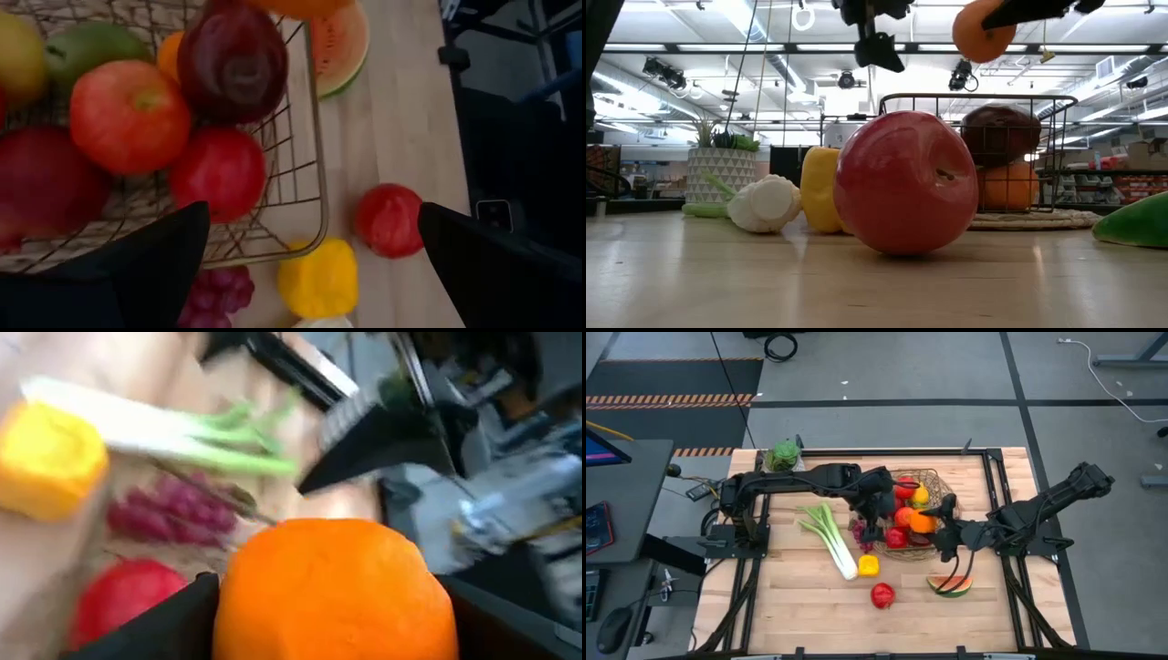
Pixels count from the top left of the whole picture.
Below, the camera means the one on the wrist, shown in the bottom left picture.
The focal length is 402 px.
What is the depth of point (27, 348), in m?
0.361
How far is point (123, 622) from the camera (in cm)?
22.8
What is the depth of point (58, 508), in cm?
27.6
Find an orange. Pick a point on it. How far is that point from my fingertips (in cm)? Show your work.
Where the fingertips would meet: pixel (332, 588), depth ≈ 10.9 cm
Orange: pixel (331, 629), depth ≈ 7.8 cm
Ahead = object depth − fingertip depth = 7.8 − 10.9 = -3.1 cm
Right of the fingertips ≈ -0.3 cm
Down from the fingertips ≈ 0.3 cm
Distance = √(ahead² + right² + down²) = √((-3.1)² + (-0.3)² + 0.3²) = 3.1 cm
